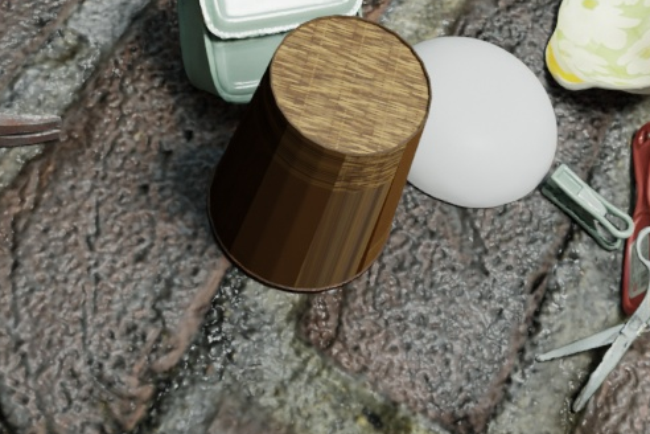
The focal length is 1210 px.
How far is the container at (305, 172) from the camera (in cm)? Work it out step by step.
Endpoints: (388, 28), (261, 283)
True size: about 18.6 cm
Size in pixels = sqrt((388 - 261)^2 + (283 - 28)^2) = 285 px
Distance = focal length * true size / size in pixels = 1210 * 18.6 / 285 = 79.0 cm
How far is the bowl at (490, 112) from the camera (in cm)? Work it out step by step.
Endpoints: (477, 38), (477, 208)
True size: about 13.0 cm
Size in pixels = 208 - 38 = 170 px
Distance = focal length * true size / size in pixels = 1210 * 13.0 / 170 = 92.5 cm
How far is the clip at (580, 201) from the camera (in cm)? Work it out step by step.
Endpoints: (546, 175), (625, 238)
True size: about 7.7 cm
Size in pixels = sqrt((625 - 546)^2 + (238 - 175)^2) = 101 px
Distance = focal length * true size / size in pixels = 1210 * 7.7 / 101 = 92.2 cm
